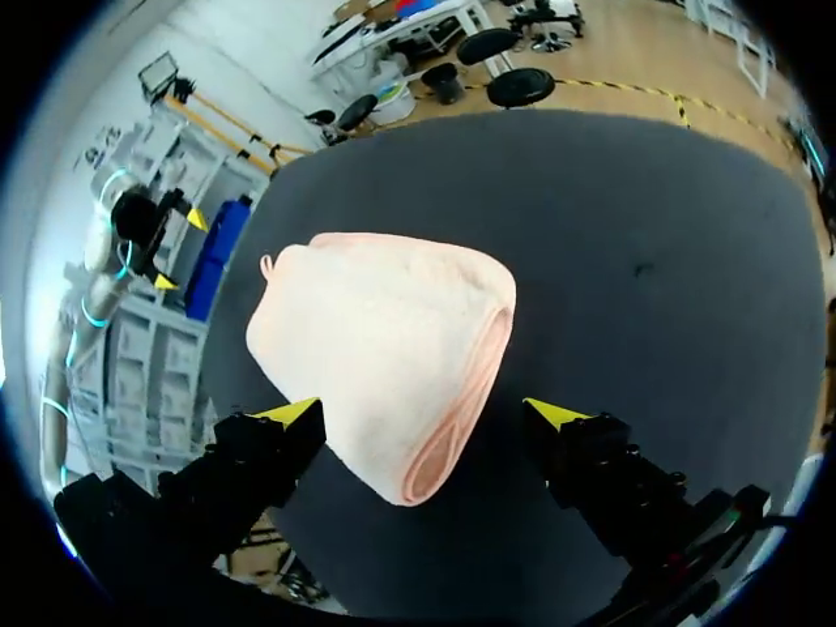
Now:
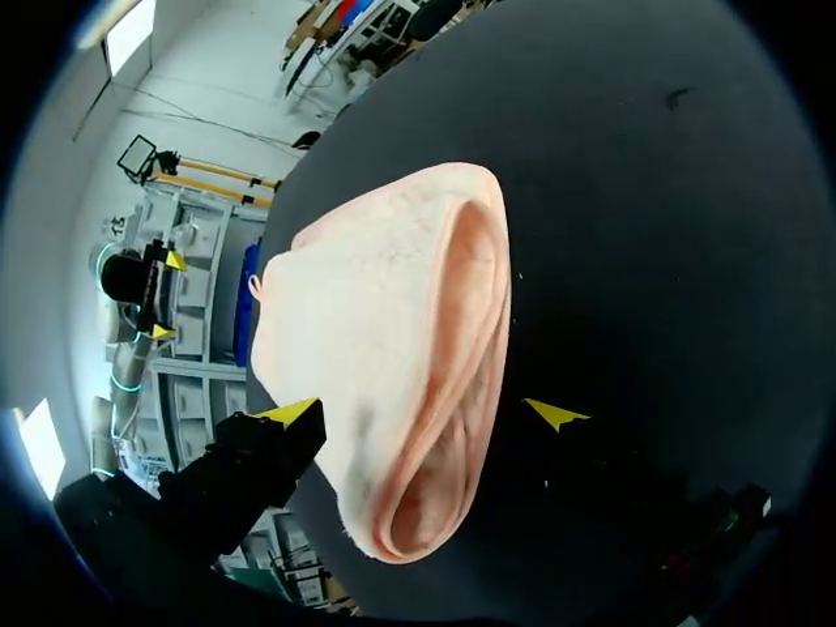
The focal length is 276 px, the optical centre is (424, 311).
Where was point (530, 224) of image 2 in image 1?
[527, 321]
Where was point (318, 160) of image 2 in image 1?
[347, 162]
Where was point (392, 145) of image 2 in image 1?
[435, 200]
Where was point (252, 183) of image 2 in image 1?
[252, 138]
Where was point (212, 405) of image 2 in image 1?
[153, 350]
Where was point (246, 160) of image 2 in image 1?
[253, 112]
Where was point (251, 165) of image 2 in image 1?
[256, 119]
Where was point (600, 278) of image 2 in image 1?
[556, 367]
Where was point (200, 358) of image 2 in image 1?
[153, 299]
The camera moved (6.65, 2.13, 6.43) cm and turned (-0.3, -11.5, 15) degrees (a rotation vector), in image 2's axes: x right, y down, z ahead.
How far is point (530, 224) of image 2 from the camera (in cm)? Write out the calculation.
Same point in image 1: (527, 321)
Lens distortion: too large to triangulate
Depth by eye ≈ 11.5 cm
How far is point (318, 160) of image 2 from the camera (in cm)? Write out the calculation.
Same point in image 1: (347, 162)
Lens distortion: too large to triangulate
Depth by eye ≈ 40.0 cm
